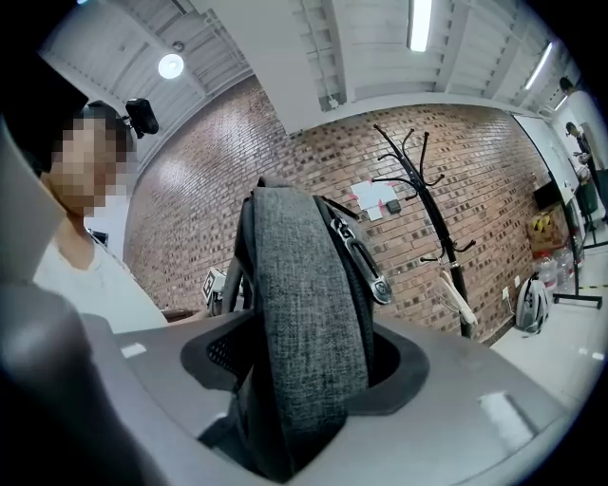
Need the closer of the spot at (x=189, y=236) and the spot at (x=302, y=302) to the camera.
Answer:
The spot at (x=189, y=236) and the spot at (x=302, y=302) differ in depth, and the closer of them is the spot at (x=302, y=302).
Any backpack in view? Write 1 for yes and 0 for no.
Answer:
1
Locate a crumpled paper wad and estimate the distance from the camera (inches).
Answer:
This image doesn't seem to have a crumpled paper wad in it.
